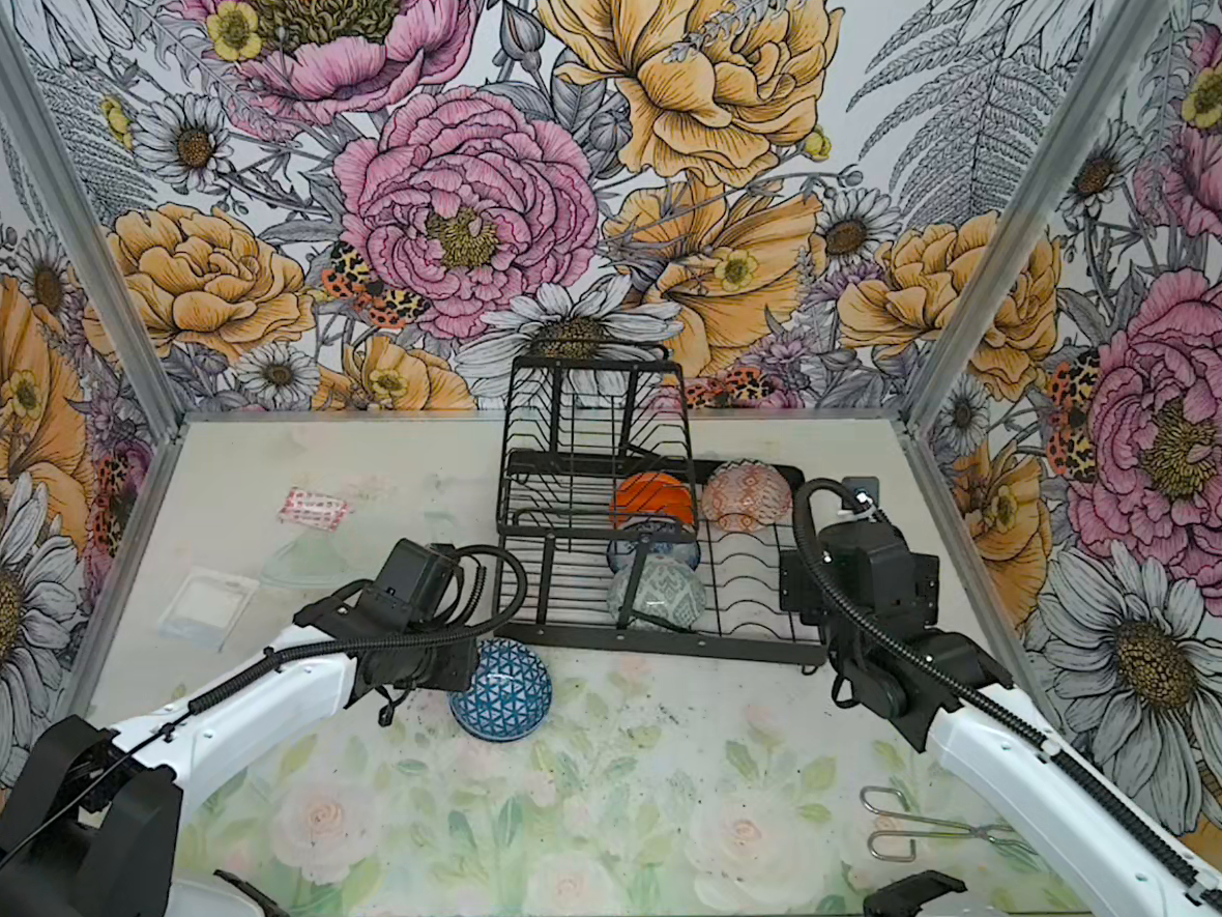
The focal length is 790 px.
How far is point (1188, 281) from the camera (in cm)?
78.2
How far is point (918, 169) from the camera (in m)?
0.976
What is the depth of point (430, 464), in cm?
122.0
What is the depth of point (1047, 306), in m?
0.986
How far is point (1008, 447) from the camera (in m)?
1.070
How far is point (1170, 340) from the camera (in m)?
0.802
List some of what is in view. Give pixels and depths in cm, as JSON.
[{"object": "metal tongs", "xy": [864, 791], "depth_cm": 86.8}]
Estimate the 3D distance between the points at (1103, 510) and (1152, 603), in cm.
11.6
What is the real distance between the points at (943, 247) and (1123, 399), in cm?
31.0
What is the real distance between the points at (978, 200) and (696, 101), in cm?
40.1
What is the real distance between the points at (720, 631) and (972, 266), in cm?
62.1
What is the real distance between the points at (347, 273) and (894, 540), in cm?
78.0
